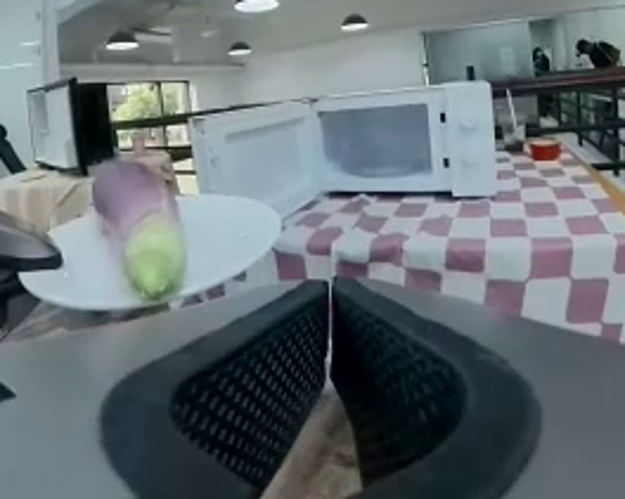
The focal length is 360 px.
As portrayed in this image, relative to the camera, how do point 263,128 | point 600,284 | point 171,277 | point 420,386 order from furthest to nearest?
point 263,128 > point 600,284 > point 171,277 > point 420,386

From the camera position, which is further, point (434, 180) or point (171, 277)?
point (434, 180)

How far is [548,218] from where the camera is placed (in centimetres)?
56.9

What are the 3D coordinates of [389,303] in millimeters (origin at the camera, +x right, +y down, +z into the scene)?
(21, 16, 105)

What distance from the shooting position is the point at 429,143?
776 millimetres

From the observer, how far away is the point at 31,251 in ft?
0.536

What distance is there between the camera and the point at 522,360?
7.6 cm

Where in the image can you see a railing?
[621, 124]

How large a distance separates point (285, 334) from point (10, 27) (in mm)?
3909

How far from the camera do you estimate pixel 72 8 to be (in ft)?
8.213

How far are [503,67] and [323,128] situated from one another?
18.319 feet

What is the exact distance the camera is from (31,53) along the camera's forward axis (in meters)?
2.487

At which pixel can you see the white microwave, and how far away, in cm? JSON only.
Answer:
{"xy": [398, 140], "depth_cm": 81.5}

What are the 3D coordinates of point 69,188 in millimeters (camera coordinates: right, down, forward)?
(-1068, -194, 1435)

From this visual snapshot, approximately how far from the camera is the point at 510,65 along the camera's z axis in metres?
4.736

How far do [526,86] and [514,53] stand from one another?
476.0cm

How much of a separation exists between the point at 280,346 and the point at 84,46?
656.3 cm

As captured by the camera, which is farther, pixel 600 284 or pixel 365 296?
pixel 600 284

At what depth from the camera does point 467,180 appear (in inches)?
28.07

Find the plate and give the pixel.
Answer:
(214, 235)
